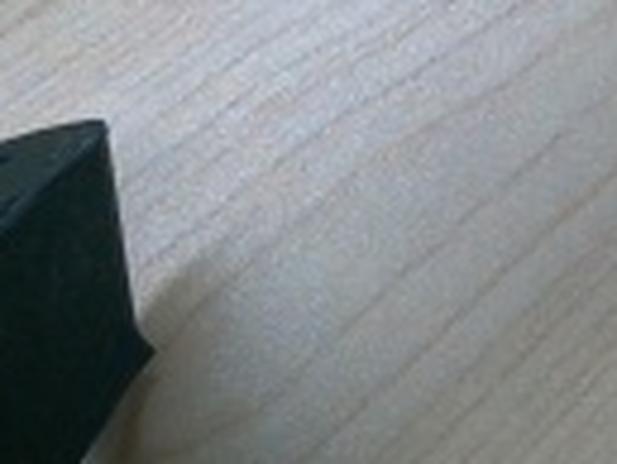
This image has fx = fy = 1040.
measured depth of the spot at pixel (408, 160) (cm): 11
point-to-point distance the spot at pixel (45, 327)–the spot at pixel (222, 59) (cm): 4
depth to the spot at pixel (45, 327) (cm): 8
